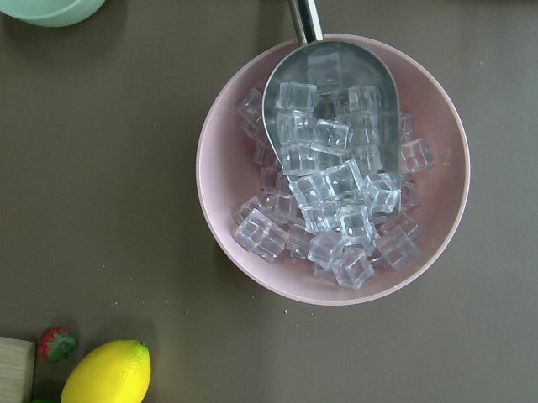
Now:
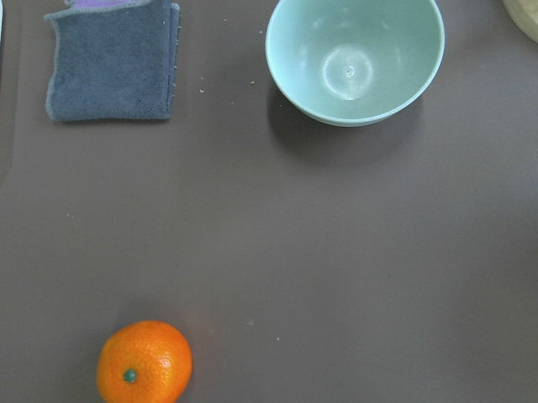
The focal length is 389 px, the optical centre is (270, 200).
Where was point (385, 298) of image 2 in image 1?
[71, 174]
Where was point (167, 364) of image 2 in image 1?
out of view
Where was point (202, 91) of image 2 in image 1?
out of view
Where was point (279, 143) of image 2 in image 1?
[9, 39]
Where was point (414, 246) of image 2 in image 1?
[99, 136]
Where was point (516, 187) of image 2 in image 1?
[184, 97]
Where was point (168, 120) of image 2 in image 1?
out of view
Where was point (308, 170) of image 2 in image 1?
[28, 65]
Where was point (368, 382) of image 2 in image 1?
[48, 237]
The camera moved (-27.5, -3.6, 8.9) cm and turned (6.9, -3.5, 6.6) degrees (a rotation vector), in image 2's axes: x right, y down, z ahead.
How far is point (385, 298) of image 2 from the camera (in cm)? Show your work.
In image 1: (71, 174)
Lens distortion: small
Corrected for the turn = (71, 174) rotated by (-6.9, 3.5, -6.6) degrees = (101, 242)
Shift in x = 101 - 385 = -284 px
Pixels from centre = 101 - 270 = -169 px
Depth = (focal length * move right - pixels from centre * move ahead) / shift = (389 * (-27.5) - (-169) * 8.9) / (-284) = (-10697.5 - (-1504.1)) / (-284) = -9193.4 / (-284) = 32.4 cm
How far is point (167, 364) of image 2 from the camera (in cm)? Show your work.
In image 1: out of view, so can't triangulate
Estimated depth: about 29.3 cm
